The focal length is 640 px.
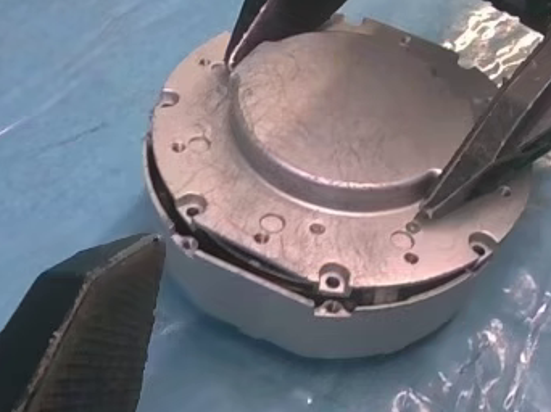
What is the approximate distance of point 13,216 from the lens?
0.184m

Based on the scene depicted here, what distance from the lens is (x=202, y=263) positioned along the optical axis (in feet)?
0.455

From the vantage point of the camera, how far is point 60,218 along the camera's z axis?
0.184 m

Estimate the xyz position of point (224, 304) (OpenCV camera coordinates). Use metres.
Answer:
(-0.011, 0.023, 0.147)

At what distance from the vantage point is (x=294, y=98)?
0.497ft

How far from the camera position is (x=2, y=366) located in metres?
0.066

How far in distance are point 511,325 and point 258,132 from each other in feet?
0.273

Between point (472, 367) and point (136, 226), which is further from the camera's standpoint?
point (136, 226)

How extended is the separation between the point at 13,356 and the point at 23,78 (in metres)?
0.172

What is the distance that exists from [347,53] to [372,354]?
2.96 inches

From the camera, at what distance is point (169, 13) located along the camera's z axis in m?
0.242

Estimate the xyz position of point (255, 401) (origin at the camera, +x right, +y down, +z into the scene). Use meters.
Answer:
(-0.004, 0.047, 0.152)

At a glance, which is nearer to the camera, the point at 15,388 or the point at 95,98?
the point at 15,388

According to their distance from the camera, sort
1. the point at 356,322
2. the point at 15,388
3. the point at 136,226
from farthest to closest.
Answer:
the point at 136,226, the point at 356,322, the point at 15,388

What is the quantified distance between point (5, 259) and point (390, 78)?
0.112m

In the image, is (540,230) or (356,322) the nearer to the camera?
(356,322)

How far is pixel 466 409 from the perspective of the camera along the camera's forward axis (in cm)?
15.0

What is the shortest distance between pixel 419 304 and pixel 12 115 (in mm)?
145

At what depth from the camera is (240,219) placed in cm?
13.7

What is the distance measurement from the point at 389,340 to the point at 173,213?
0.184ft

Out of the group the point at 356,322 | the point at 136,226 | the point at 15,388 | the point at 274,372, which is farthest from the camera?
the point at 136,226

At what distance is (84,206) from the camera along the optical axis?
0.186m

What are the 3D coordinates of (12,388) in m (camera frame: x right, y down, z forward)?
(-0.025, 0.018, 0.063)
